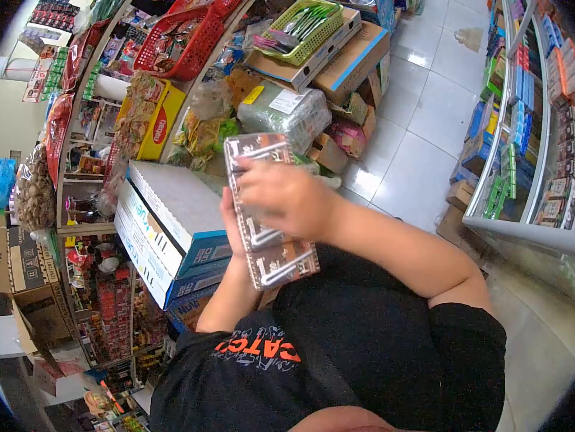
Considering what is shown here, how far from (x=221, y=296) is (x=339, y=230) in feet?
0.705

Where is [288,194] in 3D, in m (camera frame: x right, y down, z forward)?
(0.001, -0.020, 0.213)

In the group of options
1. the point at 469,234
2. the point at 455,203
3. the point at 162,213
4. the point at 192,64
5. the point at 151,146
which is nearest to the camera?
the point at 162,213

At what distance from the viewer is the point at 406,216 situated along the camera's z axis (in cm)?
121.9

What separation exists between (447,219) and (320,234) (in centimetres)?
123.7

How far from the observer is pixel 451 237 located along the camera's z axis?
1.048 metres

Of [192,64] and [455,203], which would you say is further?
[455,203]

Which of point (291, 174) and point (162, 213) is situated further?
point (162, 213)

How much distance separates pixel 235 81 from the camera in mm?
860

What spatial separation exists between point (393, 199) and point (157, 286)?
1306mm

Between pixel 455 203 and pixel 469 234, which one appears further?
pixel 469 234

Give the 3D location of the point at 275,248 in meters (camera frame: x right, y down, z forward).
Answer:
(-0.014, 0.039, 0.270)

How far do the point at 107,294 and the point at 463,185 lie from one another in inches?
72.71

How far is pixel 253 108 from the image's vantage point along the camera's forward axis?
2.453 ft

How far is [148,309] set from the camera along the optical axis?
130.7cm

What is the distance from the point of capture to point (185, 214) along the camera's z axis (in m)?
0.468

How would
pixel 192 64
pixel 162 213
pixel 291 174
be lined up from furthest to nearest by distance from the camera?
pixel 192 64
pixel 162 213
pixel 291 174

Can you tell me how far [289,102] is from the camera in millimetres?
708

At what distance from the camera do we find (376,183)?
51.59 inches

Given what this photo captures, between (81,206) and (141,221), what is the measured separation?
2.041ft

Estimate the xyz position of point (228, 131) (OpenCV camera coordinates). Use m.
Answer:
(-0.250, -0.359, 0.875)

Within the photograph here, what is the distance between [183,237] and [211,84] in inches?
30.32

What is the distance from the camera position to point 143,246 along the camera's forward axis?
0.518m
